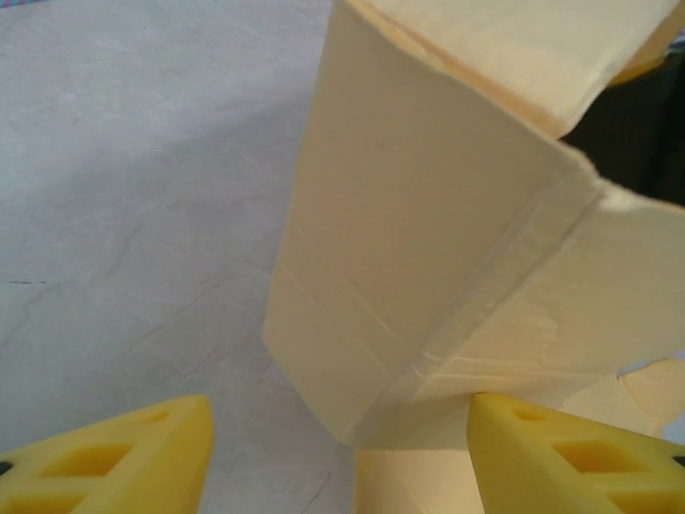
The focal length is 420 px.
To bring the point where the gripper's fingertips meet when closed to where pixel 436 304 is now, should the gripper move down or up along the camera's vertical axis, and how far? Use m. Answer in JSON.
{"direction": "up", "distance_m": 0.028}

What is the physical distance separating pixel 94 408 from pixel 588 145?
247 millimetres

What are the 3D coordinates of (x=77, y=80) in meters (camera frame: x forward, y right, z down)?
(0.315, -0.196, -0.134)

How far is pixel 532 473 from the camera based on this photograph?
2.55 inches

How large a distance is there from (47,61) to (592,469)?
41.0 centimetres

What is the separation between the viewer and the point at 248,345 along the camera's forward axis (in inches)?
9.17

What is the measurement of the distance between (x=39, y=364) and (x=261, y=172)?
0.174 m

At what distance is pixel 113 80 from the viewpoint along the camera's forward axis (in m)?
0.322

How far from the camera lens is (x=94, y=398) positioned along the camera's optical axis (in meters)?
0.206

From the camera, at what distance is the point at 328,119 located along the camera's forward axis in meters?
0.069

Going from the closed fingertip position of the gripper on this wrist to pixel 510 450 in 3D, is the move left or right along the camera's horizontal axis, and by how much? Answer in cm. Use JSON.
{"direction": "right", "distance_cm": 2.9}

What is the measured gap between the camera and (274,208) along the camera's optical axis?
0.285 m

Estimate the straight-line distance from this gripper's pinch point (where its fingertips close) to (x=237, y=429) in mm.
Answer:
137

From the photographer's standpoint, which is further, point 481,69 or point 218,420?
point 218,420

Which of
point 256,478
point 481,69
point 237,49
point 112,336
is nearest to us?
point 481,69

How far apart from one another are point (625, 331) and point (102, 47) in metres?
0.402

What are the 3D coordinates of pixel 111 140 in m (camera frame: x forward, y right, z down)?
(0.291, -0.157, -0.082)

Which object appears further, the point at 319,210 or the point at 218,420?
the point at 218,420

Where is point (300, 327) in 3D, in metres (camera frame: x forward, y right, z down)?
(0.106, -0.009, 0.017)

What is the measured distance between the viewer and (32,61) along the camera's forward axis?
0.318m

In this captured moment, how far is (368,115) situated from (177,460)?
6.8 centimetres

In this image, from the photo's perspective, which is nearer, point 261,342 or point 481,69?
point 481,69

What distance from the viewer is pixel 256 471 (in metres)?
0.202

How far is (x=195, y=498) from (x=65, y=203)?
0.782ft

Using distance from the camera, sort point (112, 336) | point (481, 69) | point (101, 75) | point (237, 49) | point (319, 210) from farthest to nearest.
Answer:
point (237, 49)
point (101, 75)
point (112, 336)
point (319, 210)
point (481, 69)

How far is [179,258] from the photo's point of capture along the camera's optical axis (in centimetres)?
25.3

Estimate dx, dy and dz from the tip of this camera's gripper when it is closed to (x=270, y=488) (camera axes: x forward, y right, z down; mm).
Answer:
(106, -32, 75)
